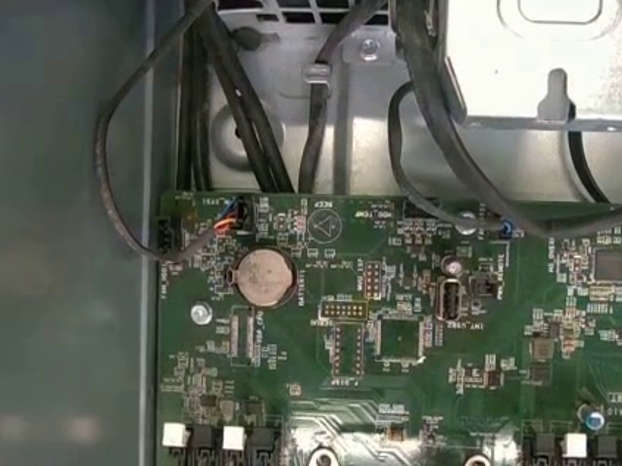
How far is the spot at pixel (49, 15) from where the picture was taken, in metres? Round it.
about 0.16 metres
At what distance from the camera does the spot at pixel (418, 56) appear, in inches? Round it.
about 5 inches
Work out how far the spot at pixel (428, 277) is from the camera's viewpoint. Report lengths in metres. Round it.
about 0.21 metres
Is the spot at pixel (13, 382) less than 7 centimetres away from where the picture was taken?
nope
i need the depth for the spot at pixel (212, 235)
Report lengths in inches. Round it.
about 8 inches
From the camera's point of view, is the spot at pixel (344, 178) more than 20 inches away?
nope
